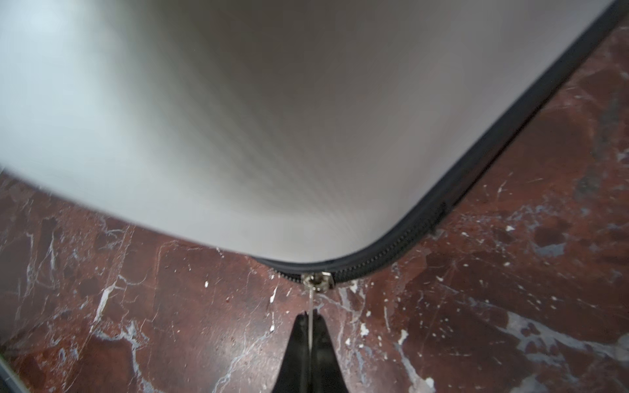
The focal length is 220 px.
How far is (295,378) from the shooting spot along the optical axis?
6.2 centimetres

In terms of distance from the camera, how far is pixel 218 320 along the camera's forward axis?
21.3cm

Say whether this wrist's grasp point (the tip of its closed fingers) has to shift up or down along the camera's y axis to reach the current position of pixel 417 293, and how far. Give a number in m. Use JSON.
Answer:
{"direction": "down", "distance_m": 0.019}

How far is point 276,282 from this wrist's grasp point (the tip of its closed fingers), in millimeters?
117

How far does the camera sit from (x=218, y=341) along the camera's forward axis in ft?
0.679

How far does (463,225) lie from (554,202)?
6.2cm

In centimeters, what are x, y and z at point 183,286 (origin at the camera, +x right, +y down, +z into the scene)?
(-12.8, 8.7, 23.4)

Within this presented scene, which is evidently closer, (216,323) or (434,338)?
(434,338)

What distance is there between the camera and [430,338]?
6.37 inches

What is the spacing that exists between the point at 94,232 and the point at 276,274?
272 millimetres

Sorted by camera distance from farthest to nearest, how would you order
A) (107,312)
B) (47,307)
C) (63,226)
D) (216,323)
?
(63,226), (47,307), (107,312), (216,323)

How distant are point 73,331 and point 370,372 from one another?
33.6 cm

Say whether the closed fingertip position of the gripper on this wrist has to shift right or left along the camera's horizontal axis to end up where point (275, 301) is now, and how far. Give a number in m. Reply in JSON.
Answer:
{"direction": "left", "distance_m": 0.027}

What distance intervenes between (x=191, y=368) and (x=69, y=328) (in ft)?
0.603

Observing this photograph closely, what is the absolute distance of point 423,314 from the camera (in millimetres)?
167

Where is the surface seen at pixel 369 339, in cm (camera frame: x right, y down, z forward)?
(4.9, 10.3, 17.3)

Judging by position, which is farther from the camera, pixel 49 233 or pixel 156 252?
pixel 49 233

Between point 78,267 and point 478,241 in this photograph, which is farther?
point 78,267

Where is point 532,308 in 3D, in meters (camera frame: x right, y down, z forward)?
(0.154, 0.070, 0.150)

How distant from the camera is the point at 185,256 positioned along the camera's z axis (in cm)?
24.3

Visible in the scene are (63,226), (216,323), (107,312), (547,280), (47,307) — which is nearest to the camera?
(547,280)

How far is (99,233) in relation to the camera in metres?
0.293

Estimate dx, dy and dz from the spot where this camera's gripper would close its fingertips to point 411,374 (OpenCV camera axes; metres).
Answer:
(0.077, 0.068, 0.065)

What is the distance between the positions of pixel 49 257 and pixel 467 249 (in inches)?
19.86

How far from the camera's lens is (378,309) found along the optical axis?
0.578 ft

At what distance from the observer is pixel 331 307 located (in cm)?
18.6

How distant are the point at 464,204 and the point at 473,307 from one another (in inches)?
2.83
